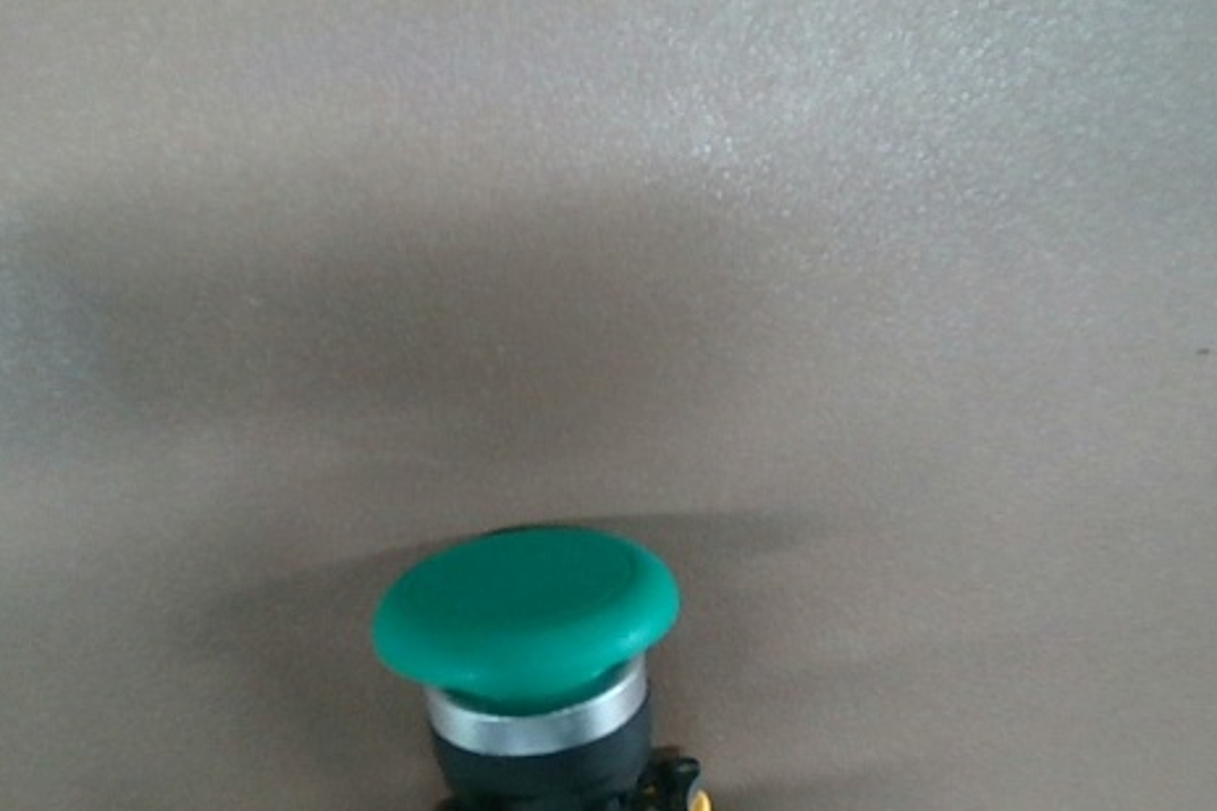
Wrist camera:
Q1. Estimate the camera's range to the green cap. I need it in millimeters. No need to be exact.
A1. 125

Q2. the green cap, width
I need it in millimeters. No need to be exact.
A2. 38

